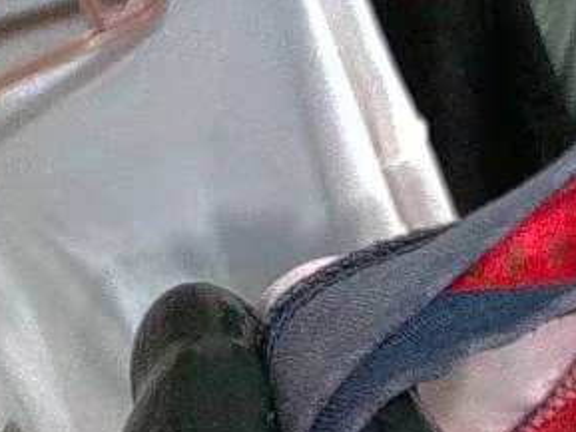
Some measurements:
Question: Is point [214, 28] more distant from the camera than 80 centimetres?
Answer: Nope.

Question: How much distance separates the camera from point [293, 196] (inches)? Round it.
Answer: 19 inches.

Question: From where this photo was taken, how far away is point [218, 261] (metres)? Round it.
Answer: 0.53 metres.

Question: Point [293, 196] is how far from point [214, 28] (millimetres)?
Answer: 111 millimetres.

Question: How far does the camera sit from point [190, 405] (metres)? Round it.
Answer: 0.07 metres.

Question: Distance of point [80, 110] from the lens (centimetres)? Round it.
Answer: 47 centimetres.

